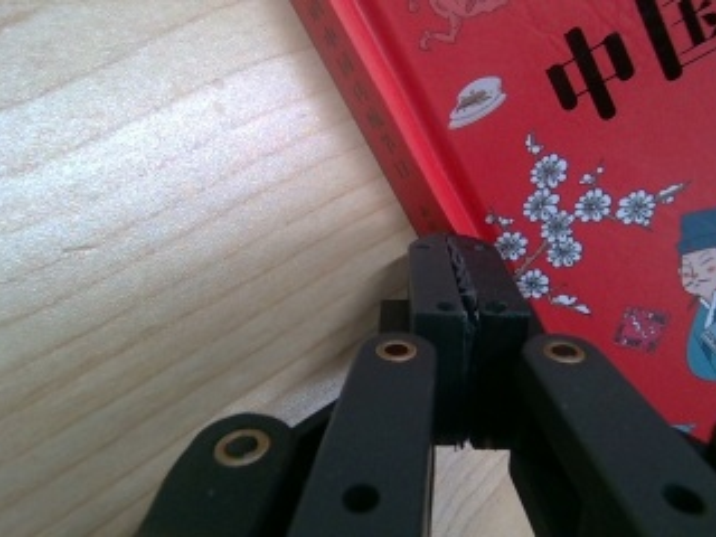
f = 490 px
camera depth of point (191, 48) = 9 cm
dist point (477, 126) to point (133, 92) = 6 cm
point (133, 92) range from camera = 8 cm
